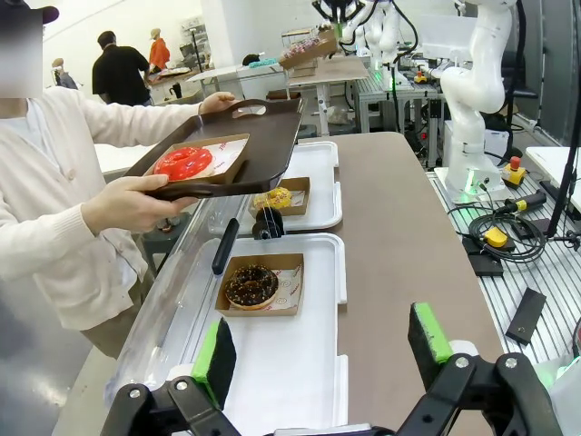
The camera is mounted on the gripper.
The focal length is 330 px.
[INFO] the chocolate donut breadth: 96 mm.
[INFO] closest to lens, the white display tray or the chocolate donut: The white display tray.
